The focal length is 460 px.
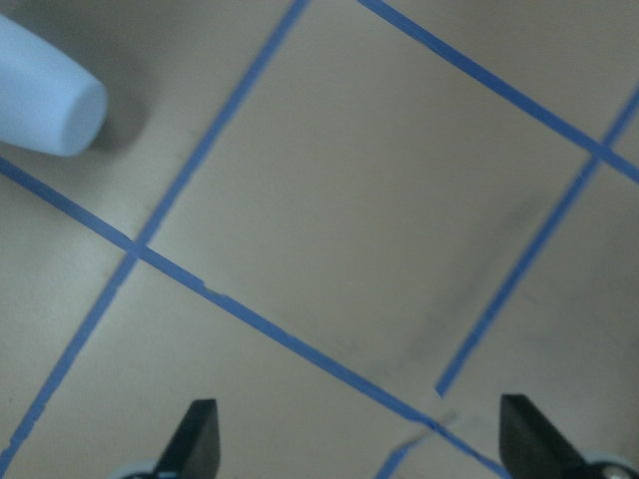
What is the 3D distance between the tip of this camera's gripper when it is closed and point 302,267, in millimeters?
184

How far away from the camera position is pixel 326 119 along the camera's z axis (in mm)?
333

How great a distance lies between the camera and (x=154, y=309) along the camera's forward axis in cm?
33.9

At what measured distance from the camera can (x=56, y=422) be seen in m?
0.34

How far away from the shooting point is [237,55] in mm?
330

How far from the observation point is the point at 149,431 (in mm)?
344

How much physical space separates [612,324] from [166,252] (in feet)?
1.09

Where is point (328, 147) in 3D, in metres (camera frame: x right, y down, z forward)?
(0.006, -0.068, 0.334)

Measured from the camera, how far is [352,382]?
0.34m

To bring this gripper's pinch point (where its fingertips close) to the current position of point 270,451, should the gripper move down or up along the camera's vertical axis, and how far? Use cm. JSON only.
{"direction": "down", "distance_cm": 10.0}

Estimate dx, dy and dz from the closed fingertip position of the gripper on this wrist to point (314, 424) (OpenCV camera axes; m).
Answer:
(-0.017, 0.079, 0.184)

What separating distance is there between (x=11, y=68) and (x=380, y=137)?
0.765 feet

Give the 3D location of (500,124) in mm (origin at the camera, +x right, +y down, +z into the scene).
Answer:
(130, -85, 335)

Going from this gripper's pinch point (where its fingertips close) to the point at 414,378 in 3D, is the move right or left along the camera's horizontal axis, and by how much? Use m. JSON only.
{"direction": "right", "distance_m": 0.058}

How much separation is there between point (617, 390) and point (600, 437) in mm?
38

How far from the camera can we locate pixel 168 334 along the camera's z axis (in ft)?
1.11

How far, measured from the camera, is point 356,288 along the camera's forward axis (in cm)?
33.9

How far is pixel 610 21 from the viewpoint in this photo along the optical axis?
0.33m

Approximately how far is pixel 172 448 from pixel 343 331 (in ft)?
0.76

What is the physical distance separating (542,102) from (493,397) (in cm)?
22.0

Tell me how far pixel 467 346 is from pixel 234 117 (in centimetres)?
23.9

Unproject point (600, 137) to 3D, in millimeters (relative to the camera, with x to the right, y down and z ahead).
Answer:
(204, -76, 336)
